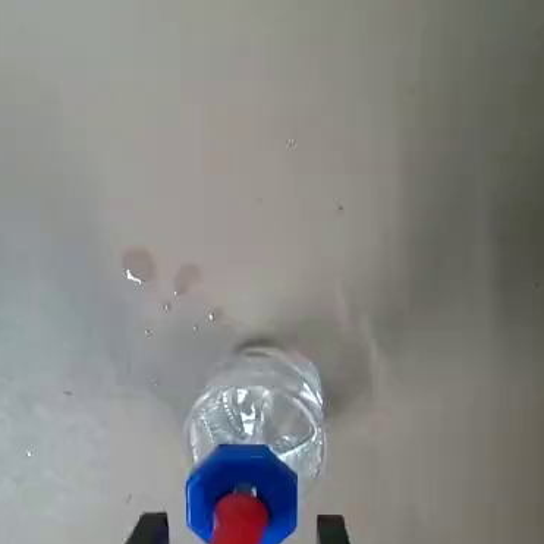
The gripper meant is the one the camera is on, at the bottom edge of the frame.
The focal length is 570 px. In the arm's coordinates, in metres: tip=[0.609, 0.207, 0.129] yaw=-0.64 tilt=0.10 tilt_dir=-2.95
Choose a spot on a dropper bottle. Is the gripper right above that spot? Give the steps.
Dropper bottle: at (252, 443)
Going straight down, the gripper lands at: (245, 539)
Error right in the picture ≈ -0.002 m
Error up in the picture ≈ 0.014 m
Picture right, in the arm's axes = (cos(yaw), sin(yaw)) = (cos(-0.64), sin(-0.64)) = (0.802, -0.597)
Picture up, in the arm's axes = (-sin(yaw), cos(yaw)) = (0.597, 0.802)
Move = error right × picture right + error up × picture up = -0.002 × (0.802, -0.597) + 0.014 × (0.597, 0.802) = (0.007, 0.012) m
Goal = tip + move = (0.609, 0.207) + (0.007, 0.012) = (0.616, 0.219) m
Length of the move = √(0.007² + 0.012²) = 0.014 m
Lined up (within 0.02 m)? 0.014 < 0.02, so yes
